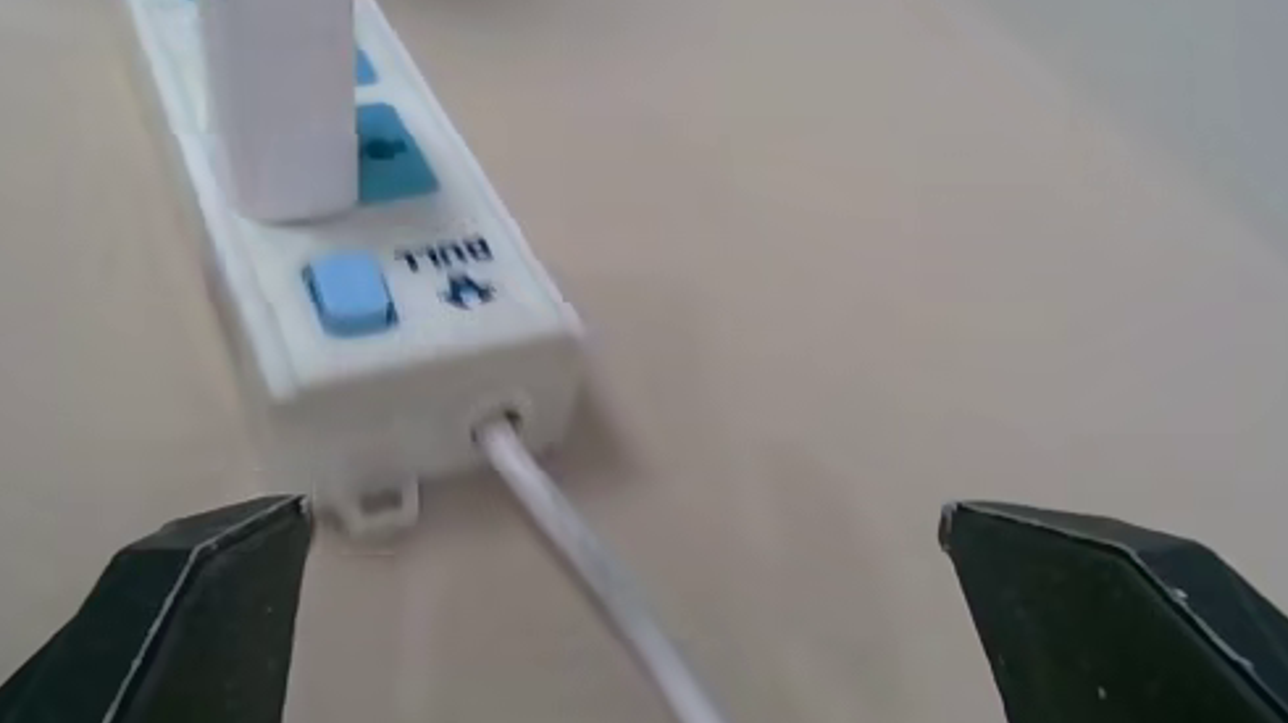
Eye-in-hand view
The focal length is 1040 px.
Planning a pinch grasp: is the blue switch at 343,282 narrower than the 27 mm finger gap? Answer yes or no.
yes
